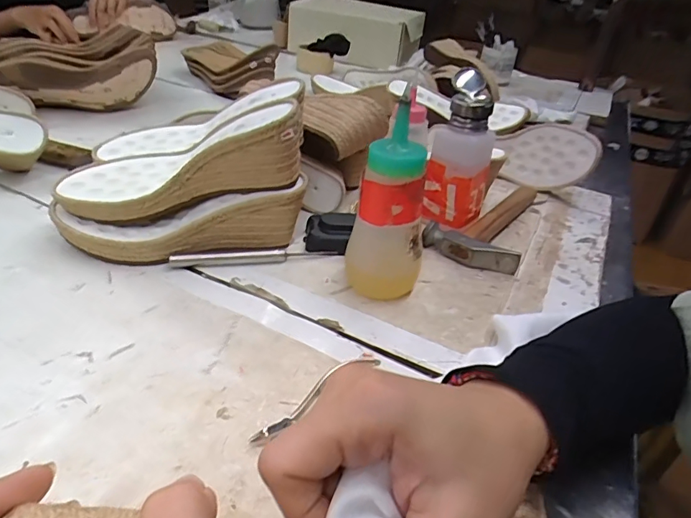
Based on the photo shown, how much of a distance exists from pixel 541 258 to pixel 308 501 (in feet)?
1.298

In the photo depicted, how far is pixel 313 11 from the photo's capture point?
1.098 metres

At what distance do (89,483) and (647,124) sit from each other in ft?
7.947

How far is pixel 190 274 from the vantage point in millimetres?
410

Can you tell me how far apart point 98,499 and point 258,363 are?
0.398 feet

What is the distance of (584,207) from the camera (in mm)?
605

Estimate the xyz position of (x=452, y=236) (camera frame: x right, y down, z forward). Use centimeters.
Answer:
(10.6, -2.2, 46.5)

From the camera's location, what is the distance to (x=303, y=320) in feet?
1.220

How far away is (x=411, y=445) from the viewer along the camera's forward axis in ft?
0.524

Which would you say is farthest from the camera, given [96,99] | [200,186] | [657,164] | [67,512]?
[657,164]

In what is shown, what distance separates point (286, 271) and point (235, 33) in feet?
3.820

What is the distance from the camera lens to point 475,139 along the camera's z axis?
1.486 feet

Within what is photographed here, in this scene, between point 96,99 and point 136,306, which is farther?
point 96,99

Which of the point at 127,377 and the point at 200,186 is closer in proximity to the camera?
the point at 127,377

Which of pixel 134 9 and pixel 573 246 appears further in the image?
pixel 134 9

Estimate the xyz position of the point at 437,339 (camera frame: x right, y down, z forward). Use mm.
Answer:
(72, 63, 370)

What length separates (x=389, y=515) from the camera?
16.6cm

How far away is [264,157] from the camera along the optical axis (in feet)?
1.289

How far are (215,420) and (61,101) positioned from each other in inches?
24.13

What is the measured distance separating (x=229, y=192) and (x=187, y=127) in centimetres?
14.6

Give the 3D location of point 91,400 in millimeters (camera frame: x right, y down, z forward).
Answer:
(-154, 86, 288)

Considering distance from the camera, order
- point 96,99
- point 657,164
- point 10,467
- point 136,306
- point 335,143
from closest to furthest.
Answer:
point 10,467, point 136,306, point 335,143, point 96,99, point 657,164

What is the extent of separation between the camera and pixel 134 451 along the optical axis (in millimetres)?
260
